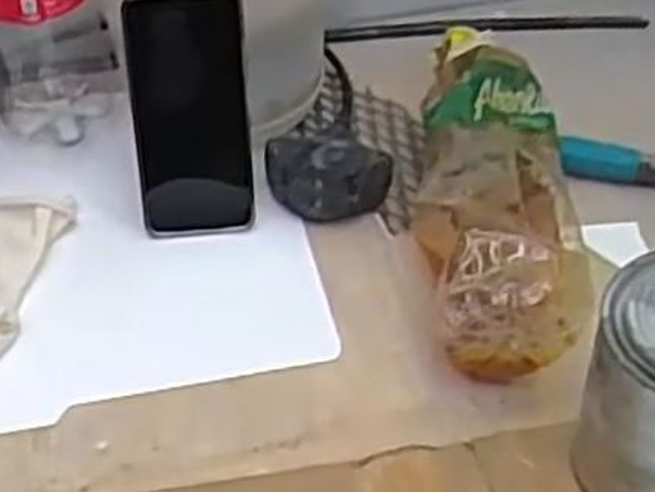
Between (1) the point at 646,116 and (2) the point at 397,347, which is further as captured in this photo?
(1) the point at 646,116

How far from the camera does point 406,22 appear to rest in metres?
0.930

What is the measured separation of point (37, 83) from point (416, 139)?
0.999 feet

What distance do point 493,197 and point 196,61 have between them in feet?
3.383

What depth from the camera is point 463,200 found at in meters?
0.700

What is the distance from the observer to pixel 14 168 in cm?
78.3

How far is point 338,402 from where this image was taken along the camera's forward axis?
656 mm

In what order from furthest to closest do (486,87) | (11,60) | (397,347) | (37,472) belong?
(11,60)
(486,87)
(397,347)
(37,472)

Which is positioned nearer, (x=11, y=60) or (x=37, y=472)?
(x=37, y=472)

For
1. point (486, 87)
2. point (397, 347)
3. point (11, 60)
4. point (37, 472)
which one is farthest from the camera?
point (11, 60)

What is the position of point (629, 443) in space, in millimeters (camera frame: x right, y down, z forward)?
(154, 101, 544)

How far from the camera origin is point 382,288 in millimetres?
731

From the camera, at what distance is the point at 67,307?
70.4 centimetres

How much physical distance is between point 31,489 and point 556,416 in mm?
322

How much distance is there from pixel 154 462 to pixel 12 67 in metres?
0.391

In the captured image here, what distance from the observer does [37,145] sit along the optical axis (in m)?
0.804

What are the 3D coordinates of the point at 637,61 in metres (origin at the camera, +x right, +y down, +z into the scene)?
(0.256, -0.152, 0.896)

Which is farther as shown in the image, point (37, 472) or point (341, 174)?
point (341, 174)

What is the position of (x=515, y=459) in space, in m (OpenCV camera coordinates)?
(0.112, 0.128, 0.633)

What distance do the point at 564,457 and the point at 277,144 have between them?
298 millimetres

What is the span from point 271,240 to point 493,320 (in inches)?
7.17

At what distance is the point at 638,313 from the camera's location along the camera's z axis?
542mm

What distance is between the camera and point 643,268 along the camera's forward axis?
0.563 meters
